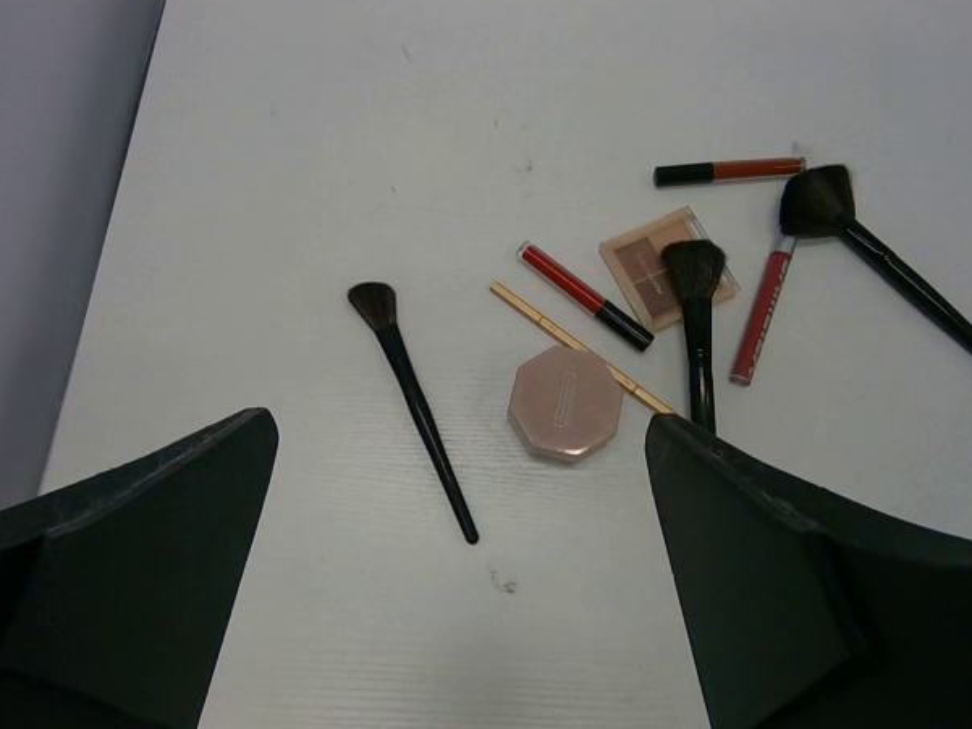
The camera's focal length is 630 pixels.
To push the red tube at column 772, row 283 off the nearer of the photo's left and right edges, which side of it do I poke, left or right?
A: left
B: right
A: left
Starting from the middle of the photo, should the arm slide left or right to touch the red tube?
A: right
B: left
A: right
